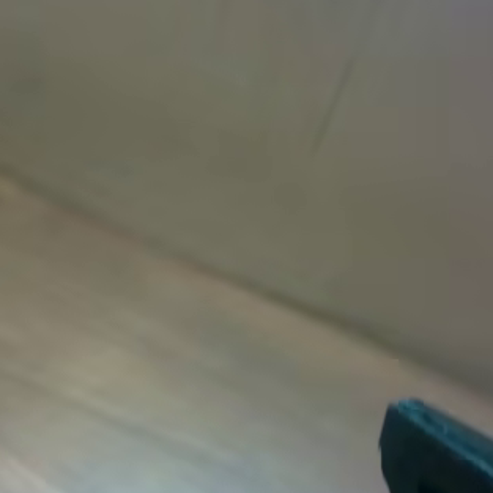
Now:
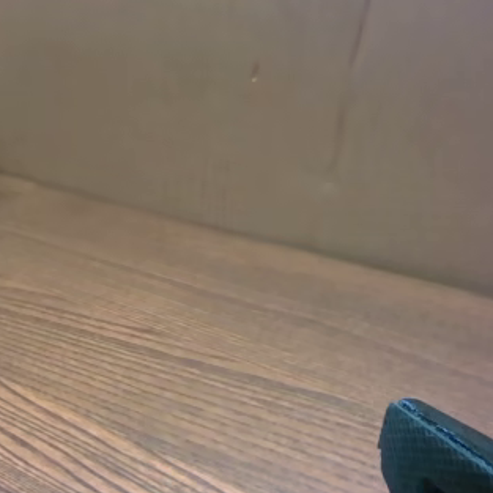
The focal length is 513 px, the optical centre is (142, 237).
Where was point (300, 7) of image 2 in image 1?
[266, 104]
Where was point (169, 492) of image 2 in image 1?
out of view
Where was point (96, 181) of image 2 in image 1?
[74, 196]
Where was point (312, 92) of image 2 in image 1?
[270, 174]
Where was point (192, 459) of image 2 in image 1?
out of view
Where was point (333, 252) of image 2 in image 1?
[274, 295]
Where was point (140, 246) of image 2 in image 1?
[108, 281]
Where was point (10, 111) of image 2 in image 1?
out of view
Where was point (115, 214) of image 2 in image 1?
[89, 234]
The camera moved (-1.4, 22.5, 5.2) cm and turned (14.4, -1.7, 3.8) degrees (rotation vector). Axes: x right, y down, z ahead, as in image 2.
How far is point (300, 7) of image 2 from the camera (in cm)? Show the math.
In image 1: (266, 104)
Lens distortion: small
Without the rotation = (266, 104) rotated by (-14.4, 1.7, -3.8) degrees = (273, 227)
Shift in y = 227 - 7 = 220 px
Pixels from centre = 227 - 237 = -10 px
Depth = (focal length * move down - pixels from centre * move ahead) / shift = (513 * 22.5 - (-10) * 5.2) / 220 = (11542.5 - (-52)) / 220 = 11594.5 / 220 = 52.7 cm
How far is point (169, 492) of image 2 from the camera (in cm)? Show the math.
In image 1: out of view, so can't triangulate
Depth: about 30.5 cm
